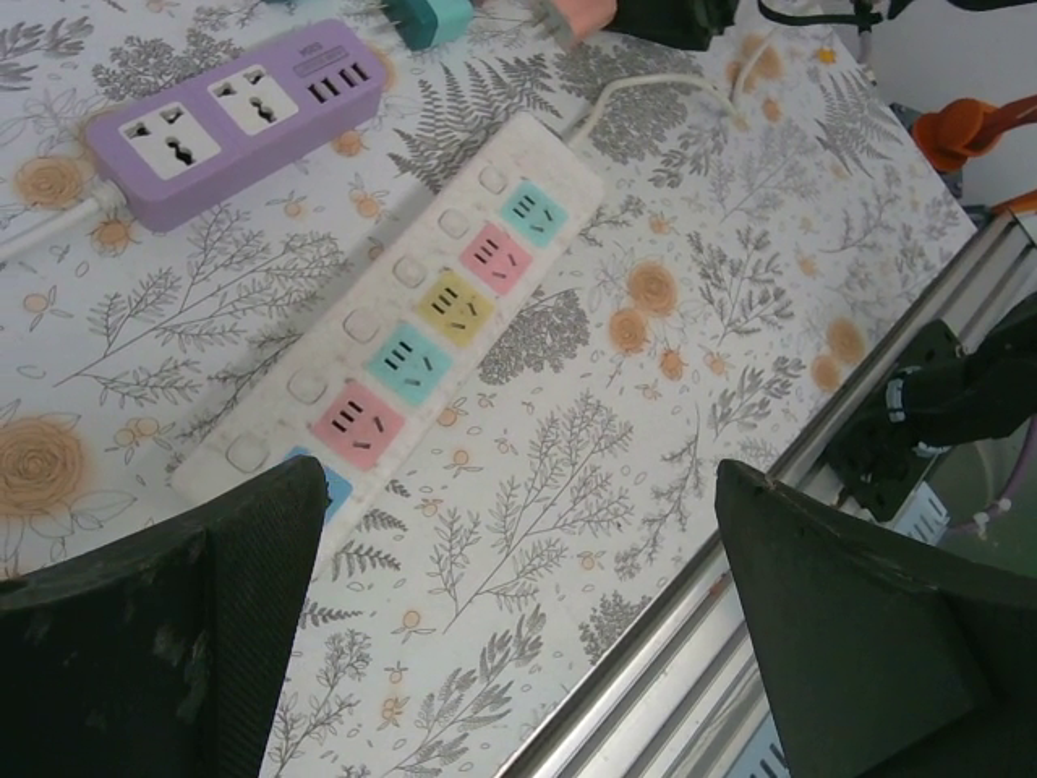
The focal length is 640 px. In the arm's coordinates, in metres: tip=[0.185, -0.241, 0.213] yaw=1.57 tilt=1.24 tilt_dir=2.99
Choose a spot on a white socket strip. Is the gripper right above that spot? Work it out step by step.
White socket strip: at (425, 308)
Where the gripper would land: (372, 546)
Offset right in the picture ≈ 0.013 m
Offset up in the picture ≈ 0.122 m
Picture right, in the arm's axes = (cos(yaw), sin(yaw)) = (cos(1.57), sin(1.57)) = (0.001, 1.000)
Picture up, in the arm's axes = (-sin(yaw), cos(yaw)) = (-1.000, 0.001)
Move = offset right * picture right + offset up * picture up = 0.013 * (0.001, 1.000) + 0.122 * (-1.000, 0.001) = (-0.122, 0.013) m
Goal = tip + move = (0.185, -0.241) + (-0.122, 0.013) = (0.063, -0.228) m
Length of the move = sqrt((-0.122)^2 + 0.013^2) = 0.123 m
Lined up (within 0.02 m)? 0.123 >= 0.02, so no
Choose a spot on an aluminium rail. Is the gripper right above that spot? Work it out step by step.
Aluminium rail: at (681, 649)
Where the gripper would land: (372, 546)
Offset right in the picture ≈ 0.188 m
Offset up in the picture ≈ -0.052 m
Picture right, in the arm's axes = (cos(yaw), sin(yaw)) = (cos(1.57), sin(1.57)) = (0.001, 1.000)
Picture up, in the arm's axes = (-sin(yaw), cos(yaw)) = (-1.000, 0.001)
Move = offset right * picture right + offset up * picture up = 0.188 * (0.001, 1.000) + (-0.052) * (-1.000, 0.001) = (0.052, 0.188) m
Goal = tip + move = (0.185, -0.241) + (0.052, 0.188) = (0.237, -0.053) m
Length of the move = sqrt(0.052^2 + 0.188^2) = 0.195 m
Lined up (within 0.02 m)? 0.195 >= 0.02, so no
